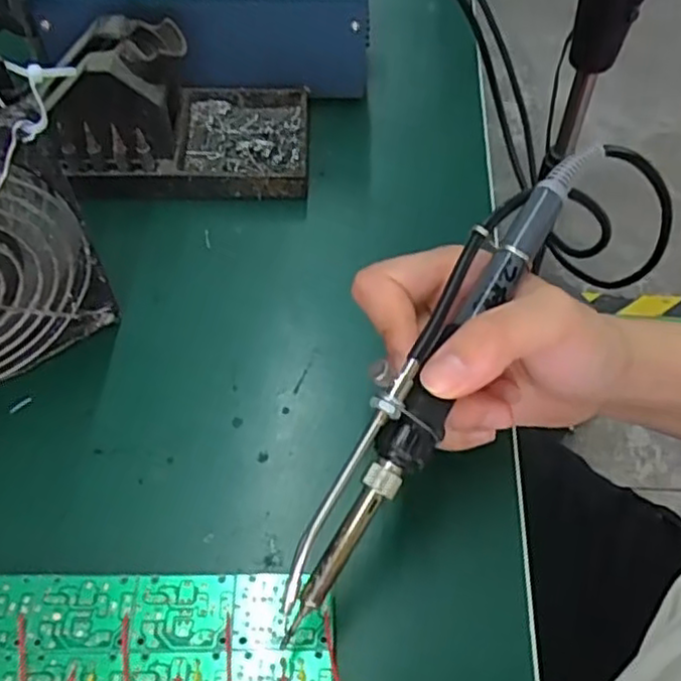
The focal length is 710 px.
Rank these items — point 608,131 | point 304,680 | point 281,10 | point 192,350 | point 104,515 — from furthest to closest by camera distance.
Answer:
1. point 608,131
2. point 281,10
3. point 192,350
4. point 104,515
5. point 304,680

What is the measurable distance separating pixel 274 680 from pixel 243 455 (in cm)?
9.1

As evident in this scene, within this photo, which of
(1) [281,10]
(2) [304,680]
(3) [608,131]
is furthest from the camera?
(3) [608,131]

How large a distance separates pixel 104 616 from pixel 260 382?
115mm

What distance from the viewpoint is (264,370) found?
322mm

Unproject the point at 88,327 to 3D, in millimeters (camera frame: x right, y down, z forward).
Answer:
(-116, -6, 324)

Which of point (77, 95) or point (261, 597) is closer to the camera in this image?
point (261, 597)

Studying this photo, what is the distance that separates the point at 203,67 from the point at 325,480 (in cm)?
24.8

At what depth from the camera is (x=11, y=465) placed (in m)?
0.291

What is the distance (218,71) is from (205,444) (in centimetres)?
22.3

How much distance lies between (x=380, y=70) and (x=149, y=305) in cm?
23.8

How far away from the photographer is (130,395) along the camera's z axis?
0.313 m

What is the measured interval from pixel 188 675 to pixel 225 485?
75mm

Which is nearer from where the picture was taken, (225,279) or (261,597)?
(261,597)

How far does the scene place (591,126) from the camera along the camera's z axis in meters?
1.562

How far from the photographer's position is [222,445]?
11.81 inches

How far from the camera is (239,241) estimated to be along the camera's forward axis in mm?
366

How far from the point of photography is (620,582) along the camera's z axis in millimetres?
417

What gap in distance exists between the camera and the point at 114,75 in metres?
0.335

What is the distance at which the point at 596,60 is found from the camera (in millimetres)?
762

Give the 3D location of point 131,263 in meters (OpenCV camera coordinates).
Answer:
(-0.105, -0.039, 0.353)

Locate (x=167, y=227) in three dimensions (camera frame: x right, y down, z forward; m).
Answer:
(-0.090, -0.059, 0.369)

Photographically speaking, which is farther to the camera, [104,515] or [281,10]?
[281,10]
